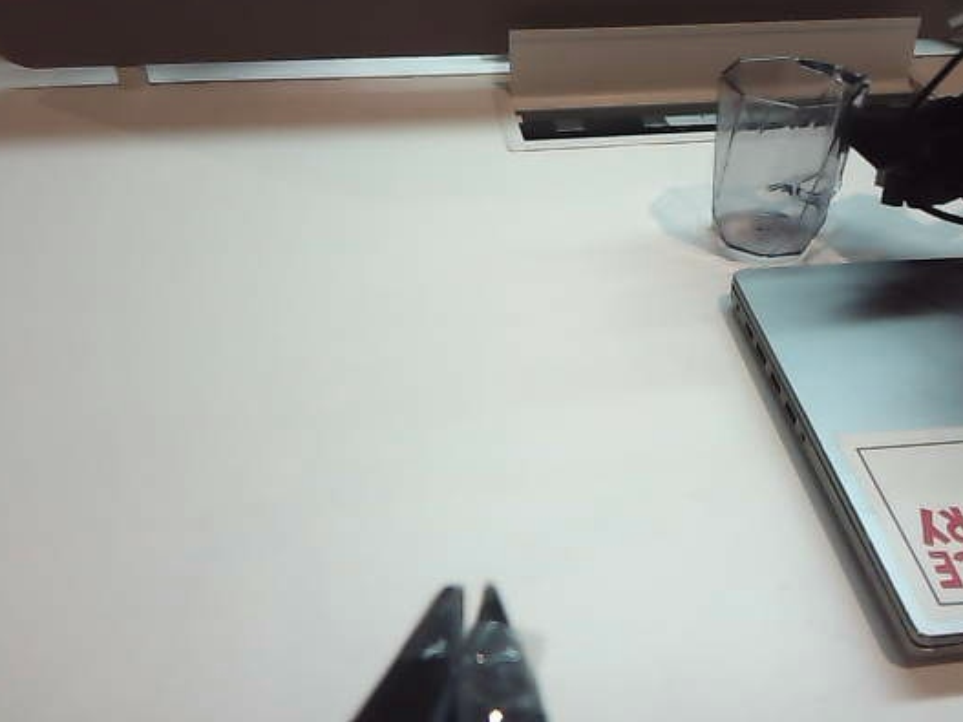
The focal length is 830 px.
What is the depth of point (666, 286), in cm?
49.1
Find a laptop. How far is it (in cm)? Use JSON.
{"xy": [947, 388], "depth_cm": 39.6}
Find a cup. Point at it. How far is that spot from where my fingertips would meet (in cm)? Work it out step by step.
Where the fingertips would meet: pixel (470, 618), depth ≈ 9.5 cm
Cup: pixel (781, 154), depth ≈ 47.1 cm
Ahead = object depth - fingertip depth = 47.1 - 9.5 = 37.6 cm
Right of the fingertips ≈ 14.0 cm
Down from the fingertips ≈ -11.2 cm
Distance = sqrt(ahead^2 + right^2 + down^2) = sqrt(37.6^2 + 14.0^2 + (-11.2)^2) = 41.7 cm
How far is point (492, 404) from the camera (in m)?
0.406
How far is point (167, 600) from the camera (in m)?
0.316
